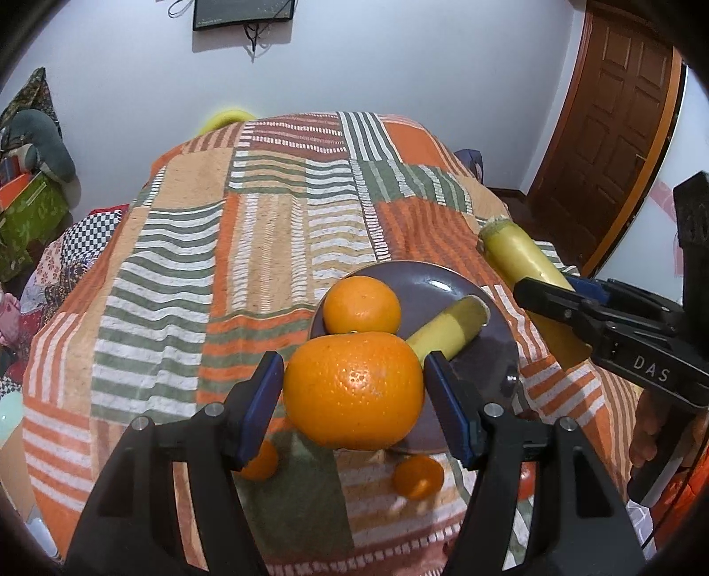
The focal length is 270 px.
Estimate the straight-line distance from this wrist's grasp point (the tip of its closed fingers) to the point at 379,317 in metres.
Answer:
0.086

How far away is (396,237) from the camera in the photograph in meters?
0.332

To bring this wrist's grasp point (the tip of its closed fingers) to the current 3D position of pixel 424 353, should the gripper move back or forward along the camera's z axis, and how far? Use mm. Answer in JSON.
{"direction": "forward", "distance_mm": 71}

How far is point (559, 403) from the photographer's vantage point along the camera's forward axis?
7.76 inches

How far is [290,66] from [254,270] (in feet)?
3.571

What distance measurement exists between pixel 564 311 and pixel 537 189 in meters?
2.231

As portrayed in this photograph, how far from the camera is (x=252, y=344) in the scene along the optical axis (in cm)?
22.6

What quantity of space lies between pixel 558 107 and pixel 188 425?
92.94 inches

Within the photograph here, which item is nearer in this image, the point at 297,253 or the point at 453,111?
the point at 297,253

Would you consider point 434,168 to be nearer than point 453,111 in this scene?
Yes

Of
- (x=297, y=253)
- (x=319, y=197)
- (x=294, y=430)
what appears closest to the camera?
(x=294, y=430)

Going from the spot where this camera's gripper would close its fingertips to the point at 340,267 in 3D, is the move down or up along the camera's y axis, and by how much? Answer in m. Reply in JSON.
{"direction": "up", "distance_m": 0.054}

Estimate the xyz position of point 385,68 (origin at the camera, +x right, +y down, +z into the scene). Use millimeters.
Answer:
(135, -1007, 969)

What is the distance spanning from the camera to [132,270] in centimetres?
22.4

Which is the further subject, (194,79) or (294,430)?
(194,79)

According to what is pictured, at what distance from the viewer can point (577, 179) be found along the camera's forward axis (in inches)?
53.09

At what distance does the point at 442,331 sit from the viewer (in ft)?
0.703

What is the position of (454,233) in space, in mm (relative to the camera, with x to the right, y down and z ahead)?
(147, -78, 385)

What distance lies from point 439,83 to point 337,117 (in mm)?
992

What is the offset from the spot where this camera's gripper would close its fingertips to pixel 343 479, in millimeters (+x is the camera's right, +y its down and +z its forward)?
(-8, 100, 25)

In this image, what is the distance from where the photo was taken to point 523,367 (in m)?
0.230

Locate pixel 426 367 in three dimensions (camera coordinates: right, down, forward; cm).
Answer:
(3.0, 3.5, 11.2)

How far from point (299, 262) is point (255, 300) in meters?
0.071

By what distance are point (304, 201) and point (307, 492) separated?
34.9 centimetres

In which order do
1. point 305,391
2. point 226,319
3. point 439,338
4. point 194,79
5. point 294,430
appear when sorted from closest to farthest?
point 305,391, point 294,430, point 439,338, point 226,319, point 194,79

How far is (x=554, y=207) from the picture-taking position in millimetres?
1610

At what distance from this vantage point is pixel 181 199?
323mm
